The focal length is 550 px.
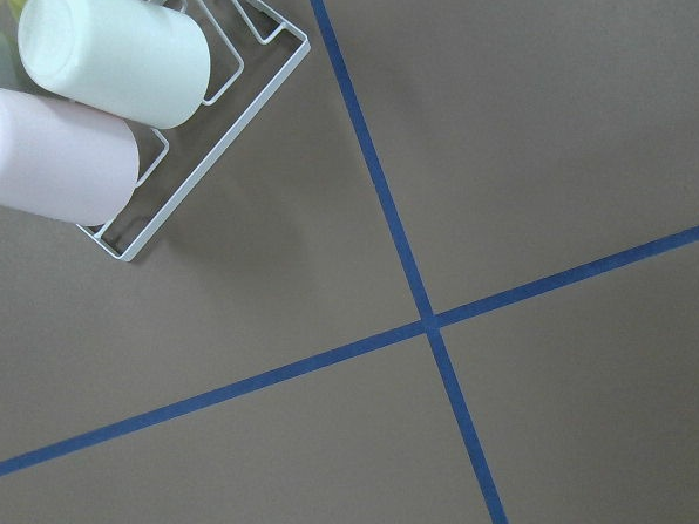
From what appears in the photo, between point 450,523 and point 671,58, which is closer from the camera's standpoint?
point 450,523

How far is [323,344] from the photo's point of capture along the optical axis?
0.399 metres

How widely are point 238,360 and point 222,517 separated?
0.110m

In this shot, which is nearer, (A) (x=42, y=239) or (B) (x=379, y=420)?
(B) (x=379, y=420)

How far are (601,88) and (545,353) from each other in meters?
0.202

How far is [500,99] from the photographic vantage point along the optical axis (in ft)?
1.353

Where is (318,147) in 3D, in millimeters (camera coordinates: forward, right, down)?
(423, -24, -89)

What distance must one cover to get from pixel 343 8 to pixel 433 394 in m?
0.309

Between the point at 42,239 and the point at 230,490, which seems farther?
the point at 42,239

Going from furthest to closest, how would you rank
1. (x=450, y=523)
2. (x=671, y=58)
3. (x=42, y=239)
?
(x=42, y=239) → (x=671, y=58) → (x=450, y=523)

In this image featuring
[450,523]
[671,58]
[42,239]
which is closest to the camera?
[450,523]

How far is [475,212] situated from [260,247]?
0.163 meters

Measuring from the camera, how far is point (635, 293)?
1.244ft

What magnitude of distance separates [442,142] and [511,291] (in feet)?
0.403

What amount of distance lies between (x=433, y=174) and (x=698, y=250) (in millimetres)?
193

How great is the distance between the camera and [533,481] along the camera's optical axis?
368 mm

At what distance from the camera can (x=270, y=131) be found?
43.0 cm

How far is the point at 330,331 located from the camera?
0.400 metres

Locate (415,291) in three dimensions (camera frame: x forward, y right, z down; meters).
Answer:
(0.397, 0.048, 0.021)

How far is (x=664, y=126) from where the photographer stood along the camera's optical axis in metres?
0.395

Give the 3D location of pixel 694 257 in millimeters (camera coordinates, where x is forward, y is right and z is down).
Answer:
(378, 242, -3)

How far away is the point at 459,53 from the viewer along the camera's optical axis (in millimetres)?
422

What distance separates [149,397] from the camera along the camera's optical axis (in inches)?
16.05
